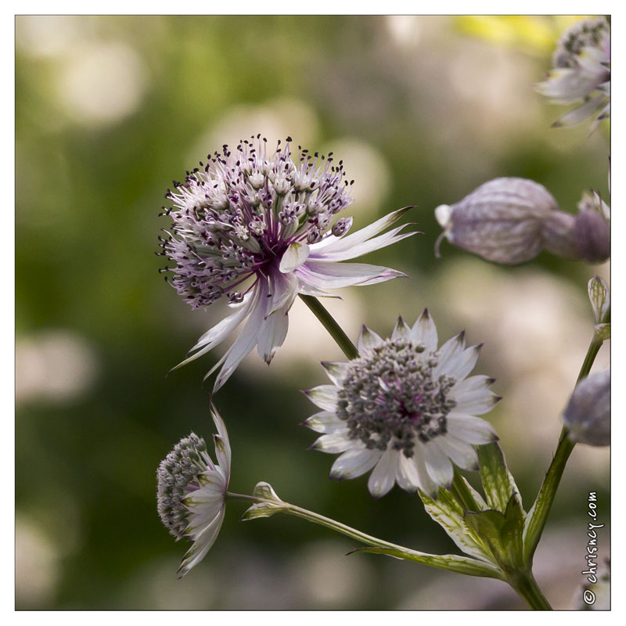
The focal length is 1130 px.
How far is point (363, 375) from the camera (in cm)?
13.5
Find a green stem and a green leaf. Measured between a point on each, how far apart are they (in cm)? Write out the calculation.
Green stem: pixel (381, 544), depth ≈ 14.3 cm
Green leaf: pixel (441, 562), depth ≈ 13.9 cm
Gap in the image plane ≈ 0.7 cm
Depth gap = 14.3 - 13.9 = 0.4 cm
Distance = √(gap in the image plane² + depth gap²) = √(0.7² + 0.4²) = 0.8 cm
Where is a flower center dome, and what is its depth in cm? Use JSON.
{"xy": [394, 397], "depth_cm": 13.3}
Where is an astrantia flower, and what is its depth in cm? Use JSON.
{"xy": [265, 242], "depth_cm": 14.7}
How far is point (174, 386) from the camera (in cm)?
17.9
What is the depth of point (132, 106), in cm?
19.0
